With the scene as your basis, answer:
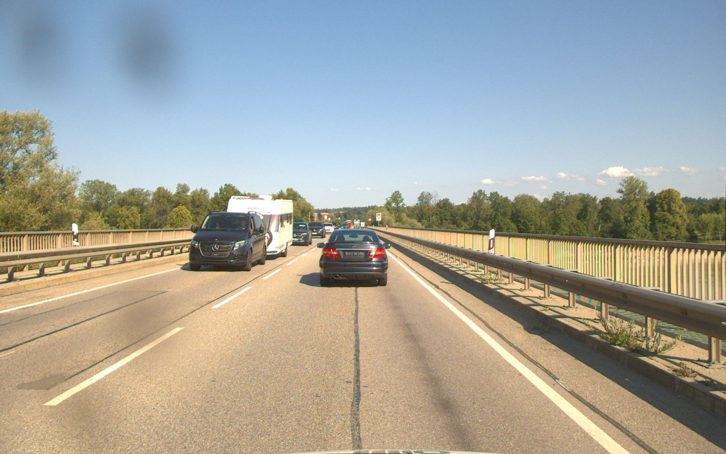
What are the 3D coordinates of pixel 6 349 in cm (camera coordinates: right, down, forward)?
(-417, 139, 704)

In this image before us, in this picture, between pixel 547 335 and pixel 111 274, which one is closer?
pixel 547 335

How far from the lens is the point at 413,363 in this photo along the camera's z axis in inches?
257

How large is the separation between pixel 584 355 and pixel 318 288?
26.3 ft

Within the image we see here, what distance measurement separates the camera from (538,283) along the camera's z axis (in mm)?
12925

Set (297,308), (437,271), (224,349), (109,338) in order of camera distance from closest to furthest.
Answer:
(224,349) → (109,338) → (297,308) → (437,271)

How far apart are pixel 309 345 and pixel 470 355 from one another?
76.8 inches

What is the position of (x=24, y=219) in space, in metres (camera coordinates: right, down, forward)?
(-11.79, -0.12, 20.89)

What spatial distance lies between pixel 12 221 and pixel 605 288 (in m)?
18.8

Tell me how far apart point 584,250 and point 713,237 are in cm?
469

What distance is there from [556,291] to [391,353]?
5.48 metres

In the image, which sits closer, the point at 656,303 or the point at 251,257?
the point at 656,303

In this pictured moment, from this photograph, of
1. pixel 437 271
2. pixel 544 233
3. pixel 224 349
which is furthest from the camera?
pixel 437 271

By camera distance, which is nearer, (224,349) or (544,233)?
(224,349)

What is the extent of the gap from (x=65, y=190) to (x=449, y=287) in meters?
14.8

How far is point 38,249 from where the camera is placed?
55.2ft

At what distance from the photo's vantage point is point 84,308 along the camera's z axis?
10.8m

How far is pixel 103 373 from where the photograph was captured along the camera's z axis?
6.11 metres

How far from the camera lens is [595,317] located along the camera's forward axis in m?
8.46

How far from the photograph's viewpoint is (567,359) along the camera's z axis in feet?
22.2

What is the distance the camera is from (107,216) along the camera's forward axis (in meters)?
23.6

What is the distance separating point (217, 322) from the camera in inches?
365

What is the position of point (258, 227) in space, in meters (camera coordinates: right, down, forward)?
(-3.76, 0.15, 20.85)
